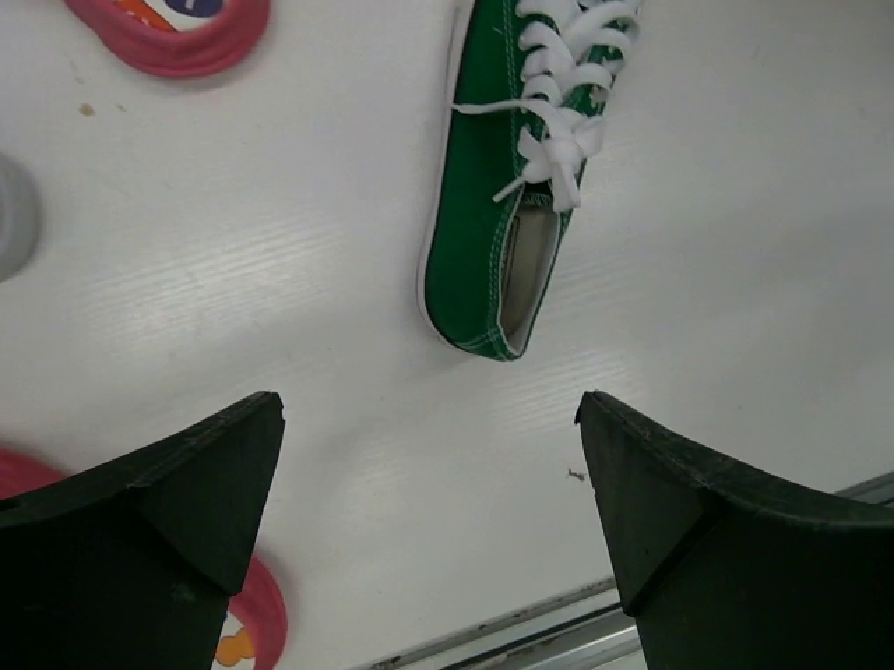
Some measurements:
Rotate the picture 270 degrees clockwise. Does the red-pink flip-flop at <134, 31> end up below or above the green sneaker at <535, 63>? below
Which half of the picture would contain the red-pink flip-flop at <134, 31>, left or right, after a flip that keeps the left and right edges where they are? left
